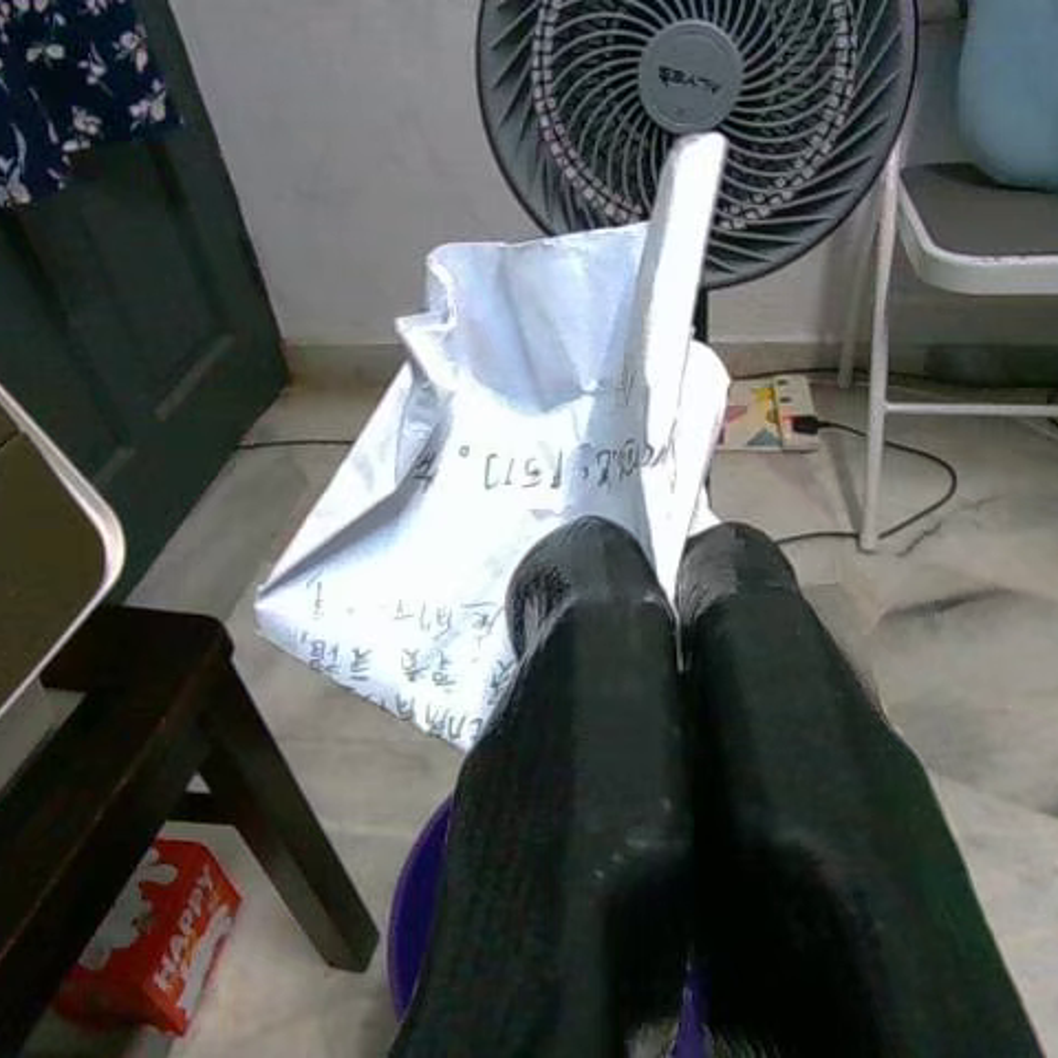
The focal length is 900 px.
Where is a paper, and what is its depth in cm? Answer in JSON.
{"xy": [556, 397], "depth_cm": 13.0}
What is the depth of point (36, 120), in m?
0.888
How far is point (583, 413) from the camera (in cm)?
12.9
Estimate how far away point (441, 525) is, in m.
0.129
